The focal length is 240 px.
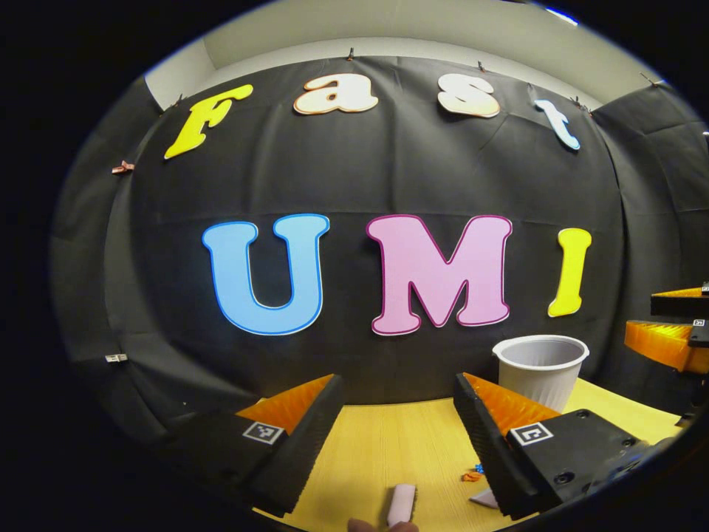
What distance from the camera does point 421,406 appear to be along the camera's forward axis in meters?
0.504

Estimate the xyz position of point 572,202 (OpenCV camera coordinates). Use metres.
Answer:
(0.581, -0.210, 0.414)

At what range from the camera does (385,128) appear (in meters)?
0.465

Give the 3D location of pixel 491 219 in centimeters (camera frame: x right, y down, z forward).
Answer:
(29.4, -12.0, 44.2)

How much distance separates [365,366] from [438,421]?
0.238 m

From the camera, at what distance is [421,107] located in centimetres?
46.3

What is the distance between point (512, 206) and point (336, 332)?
517mm

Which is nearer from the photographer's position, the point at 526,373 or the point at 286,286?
the point at 526,373

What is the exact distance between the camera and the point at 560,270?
16.98 inches

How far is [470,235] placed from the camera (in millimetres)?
449

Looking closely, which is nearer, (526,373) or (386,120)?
(526,373)

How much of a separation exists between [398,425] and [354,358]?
226 millimetres

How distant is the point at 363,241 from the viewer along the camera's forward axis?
0.468 m

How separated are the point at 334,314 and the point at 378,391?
10.02 inches

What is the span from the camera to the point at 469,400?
9.0 centimetres

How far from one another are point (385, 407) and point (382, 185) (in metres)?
0.624

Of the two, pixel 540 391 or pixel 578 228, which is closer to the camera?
pixel 540 391

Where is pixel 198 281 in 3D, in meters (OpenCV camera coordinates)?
(-0.395, 0.039, 0.498)

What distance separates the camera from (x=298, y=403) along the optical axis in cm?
9.5

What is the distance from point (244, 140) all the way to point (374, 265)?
1.635 feet

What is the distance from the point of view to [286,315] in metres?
0.485
